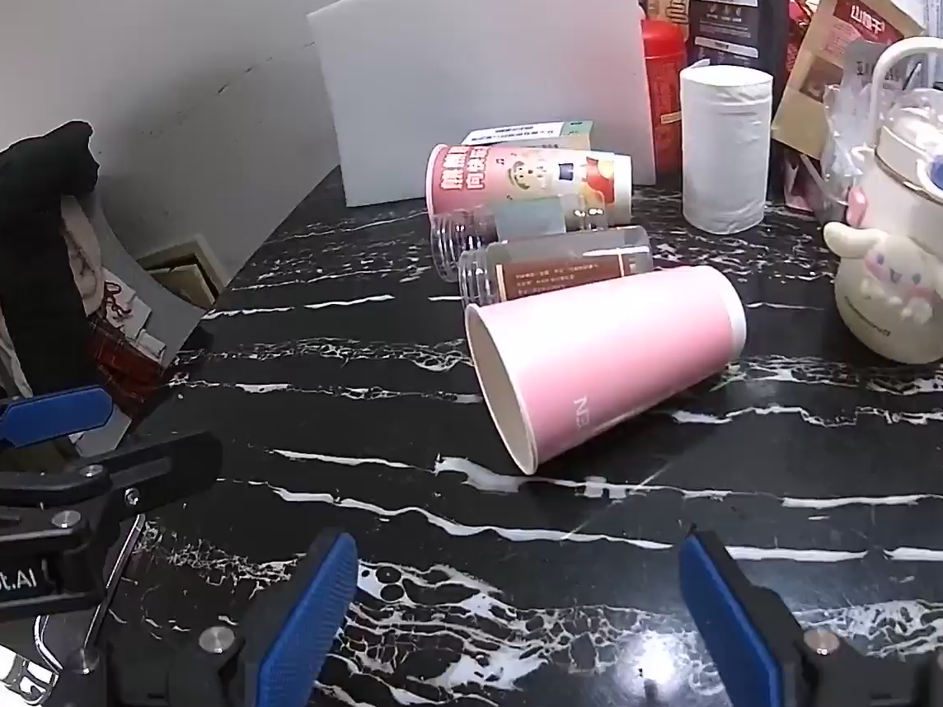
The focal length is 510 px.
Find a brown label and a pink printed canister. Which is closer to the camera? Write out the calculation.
Brown label: pixel (558, 273), depth ~ 30.1 cm
Pink printed canister: pixel (528, 179), depth ~ 37.7 cm
Compare the depths: 30.1 < 37.7
Closer to the camera: brown label
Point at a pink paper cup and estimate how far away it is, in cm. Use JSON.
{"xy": [607, 364], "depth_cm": 22.7}
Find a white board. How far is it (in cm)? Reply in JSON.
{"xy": [486, 67], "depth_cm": 41.3}
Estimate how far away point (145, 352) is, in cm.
82.9
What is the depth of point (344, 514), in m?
0.276
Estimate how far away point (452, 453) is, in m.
0.292
